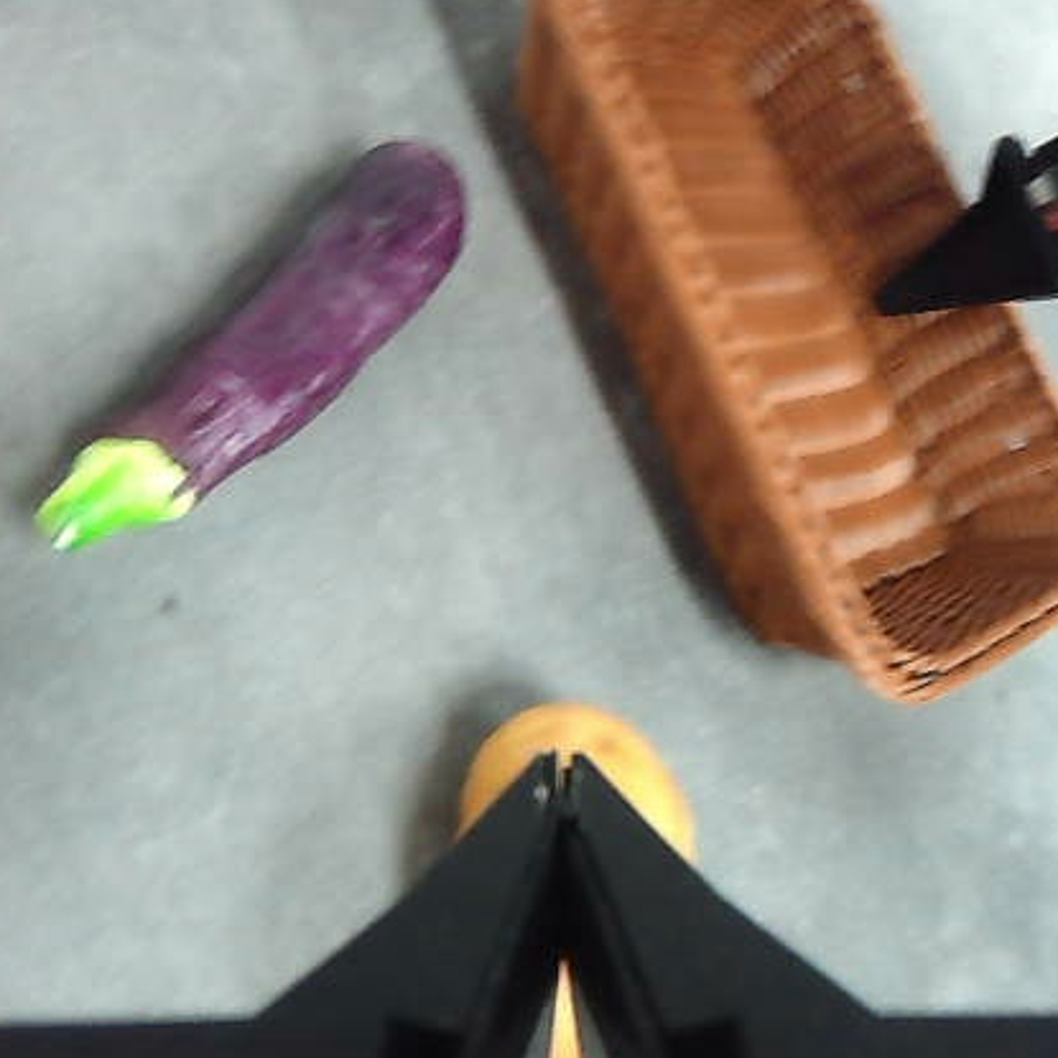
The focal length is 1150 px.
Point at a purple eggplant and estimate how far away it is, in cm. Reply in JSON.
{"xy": [383, 240], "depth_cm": 31.7}
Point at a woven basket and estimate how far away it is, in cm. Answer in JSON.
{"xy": [893, 488], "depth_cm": 46.8}
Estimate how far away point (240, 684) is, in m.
0.287
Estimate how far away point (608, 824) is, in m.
0.110
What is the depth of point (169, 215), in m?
0.322
